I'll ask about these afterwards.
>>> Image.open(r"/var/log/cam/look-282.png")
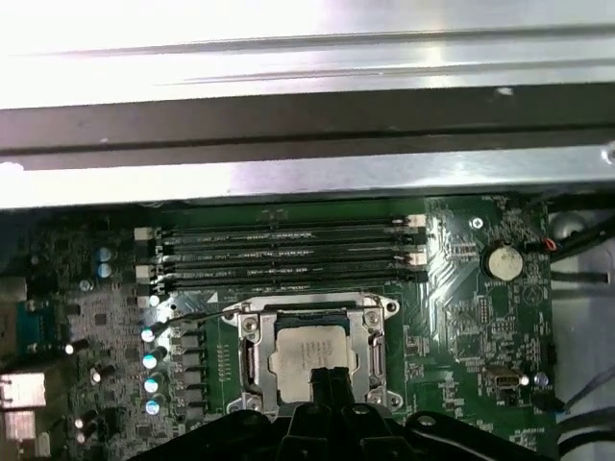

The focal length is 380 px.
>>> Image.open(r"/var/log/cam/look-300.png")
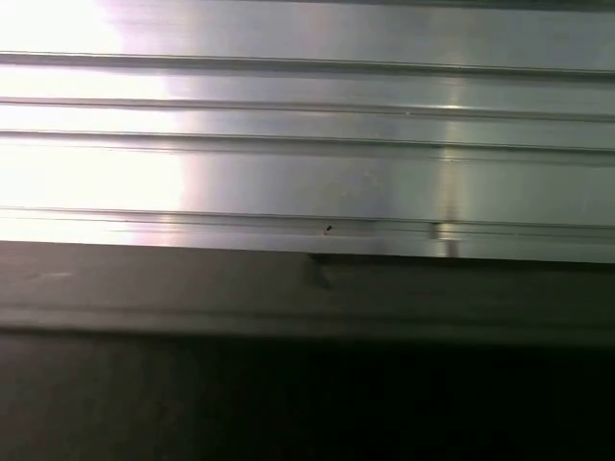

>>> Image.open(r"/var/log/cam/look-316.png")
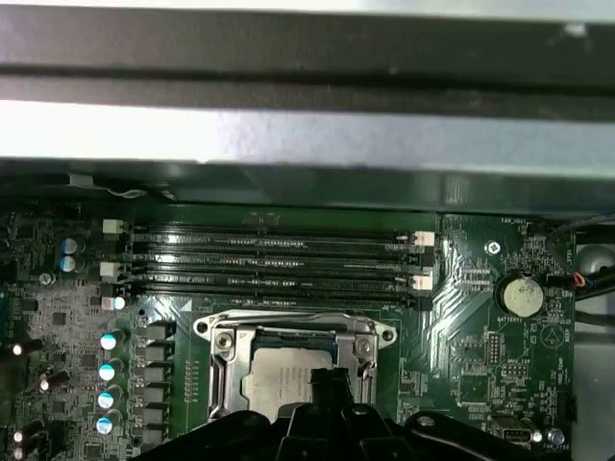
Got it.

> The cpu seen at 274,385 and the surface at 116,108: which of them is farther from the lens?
cpu seen at 274,385
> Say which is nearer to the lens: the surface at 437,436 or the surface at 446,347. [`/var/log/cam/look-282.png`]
surface at 437,436
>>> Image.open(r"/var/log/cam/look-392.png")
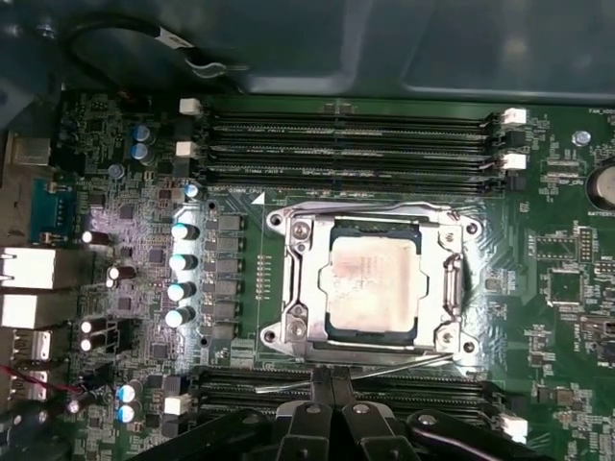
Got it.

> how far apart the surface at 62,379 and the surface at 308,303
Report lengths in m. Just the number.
0.125
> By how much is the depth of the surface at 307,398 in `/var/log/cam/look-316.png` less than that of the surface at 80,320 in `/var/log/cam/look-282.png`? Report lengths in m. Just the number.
0.036
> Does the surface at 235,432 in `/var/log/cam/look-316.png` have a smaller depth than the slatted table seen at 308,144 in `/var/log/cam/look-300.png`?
yes
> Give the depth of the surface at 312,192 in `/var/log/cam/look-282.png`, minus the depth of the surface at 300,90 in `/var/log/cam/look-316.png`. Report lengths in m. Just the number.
0.027
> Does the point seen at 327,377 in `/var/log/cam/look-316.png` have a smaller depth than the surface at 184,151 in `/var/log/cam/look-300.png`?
yes
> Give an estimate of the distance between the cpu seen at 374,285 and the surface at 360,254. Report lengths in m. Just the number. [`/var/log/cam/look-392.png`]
0.016
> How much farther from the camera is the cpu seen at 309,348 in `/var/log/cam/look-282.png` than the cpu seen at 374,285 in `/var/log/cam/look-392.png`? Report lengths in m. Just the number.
0.039
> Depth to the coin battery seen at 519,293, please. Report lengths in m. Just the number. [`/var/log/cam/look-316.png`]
0.189
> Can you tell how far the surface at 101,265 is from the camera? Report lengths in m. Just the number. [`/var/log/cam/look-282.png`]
0.213
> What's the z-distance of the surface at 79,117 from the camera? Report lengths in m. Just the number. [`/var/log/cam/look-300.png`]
0.191
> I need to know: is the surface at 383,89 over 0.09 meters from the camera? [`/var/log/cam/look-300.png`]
yes
